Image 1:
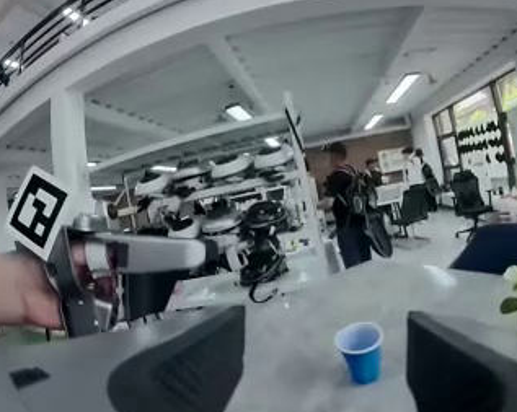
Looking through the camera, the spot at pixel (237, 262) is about 5.7 ft away.
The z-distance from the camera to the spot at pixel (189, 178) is 6.3 ft.
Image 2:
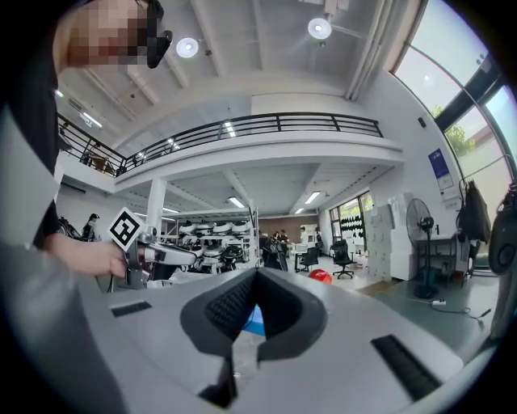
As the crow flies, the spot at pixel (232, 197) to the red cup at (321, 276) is 11.7 ft.
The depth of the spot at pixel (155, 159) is 7.1 ft.
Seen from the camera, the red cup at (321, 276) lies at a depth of 0.7 ft.
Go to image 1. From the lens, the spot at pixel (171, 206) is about 6.0 ft away.
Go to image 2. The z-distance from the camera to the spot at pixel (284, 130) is 7.3 ft.
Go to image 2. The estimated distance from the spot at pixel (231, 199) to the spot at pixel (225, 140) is 6.4 ft.
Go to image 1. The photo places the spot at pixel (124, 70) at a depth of 6.6 ft.
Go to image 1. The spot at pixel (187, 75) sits 9.3 ft from the camera.
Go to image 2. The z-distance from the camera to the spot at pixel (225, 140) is 6.5 ft.
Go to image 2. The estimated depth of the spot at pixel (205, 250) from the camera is 5.9 ft.
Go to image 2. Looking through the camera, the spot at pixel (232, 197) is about 11.8 ft away.
